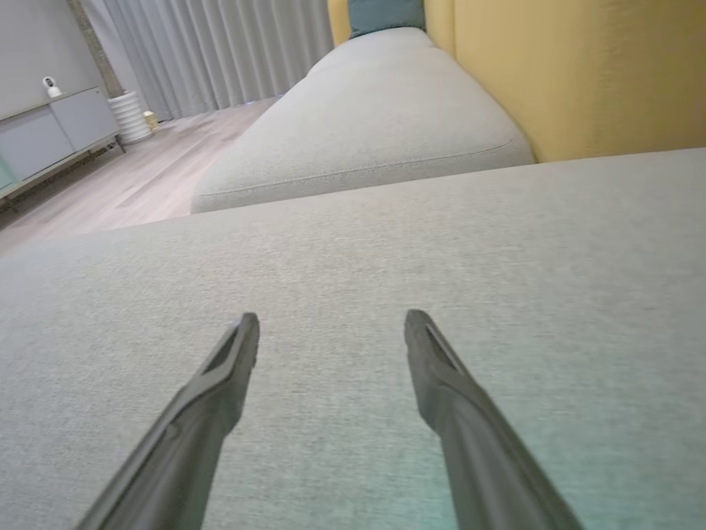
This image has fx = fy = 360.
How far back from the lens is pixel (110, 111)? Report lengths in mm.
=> 2700 millimetres
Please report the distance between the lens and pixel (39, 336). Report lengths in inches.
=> 9.6 inches
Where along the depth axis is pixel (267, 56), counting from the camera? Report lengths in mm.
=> 3366 millimetres
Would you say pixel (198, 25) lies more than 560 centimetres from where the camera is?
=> No
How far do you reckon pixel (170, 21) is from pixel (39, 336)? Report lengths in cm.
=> 396.2 centimetres
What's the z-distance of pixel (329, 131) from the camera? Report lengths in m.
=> 0.617 metres
